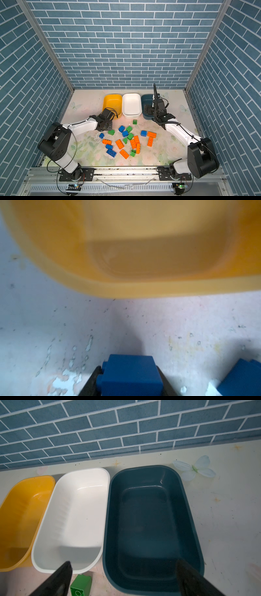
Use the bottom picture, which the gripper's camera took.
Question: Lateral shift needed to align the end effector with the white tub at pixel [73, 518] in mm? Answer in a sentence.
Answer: It's 140 millimeters left.

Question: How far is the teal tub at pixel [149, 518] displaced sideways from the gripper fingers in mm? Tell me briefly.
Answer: For the teal tub at pixel [149, 518]: 72 millimeters right.

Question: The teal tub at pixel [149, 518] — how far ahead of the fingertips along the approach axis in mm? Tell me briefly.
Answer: 171 millimeters ahead.

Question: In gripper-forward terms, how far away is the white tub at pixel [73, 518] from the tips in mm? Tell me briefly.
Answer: 209 millimeters forward.

